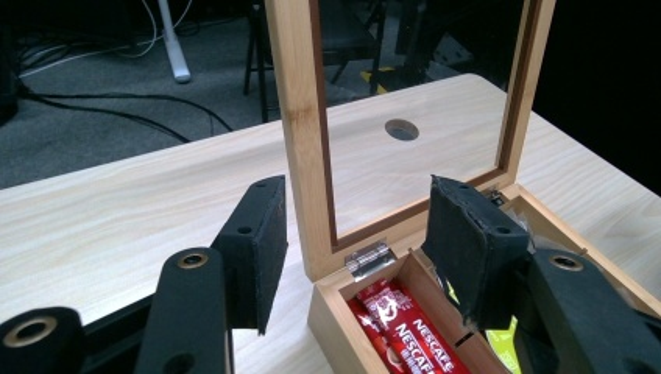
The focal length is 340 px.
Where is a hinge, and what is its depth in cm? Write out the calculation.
Position in the image: (370, 259)
Edges: (349, 269), (390, 249)
Apparent span = √((390 − 349)² + (269 − 249)²) = 46 px
Physical span ≈ 3.6 cm
Depth = focal length × physical span ÷ apparent span = 340 × 3.6 ÷ 46 = 26.6 cm
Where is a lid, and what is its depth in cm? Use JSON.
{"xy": [441, 123], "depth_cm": 25.8}
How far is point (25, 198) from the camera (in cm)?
33.8
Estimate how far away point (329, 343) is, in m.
0.250
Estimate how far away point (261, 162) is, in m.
0.411
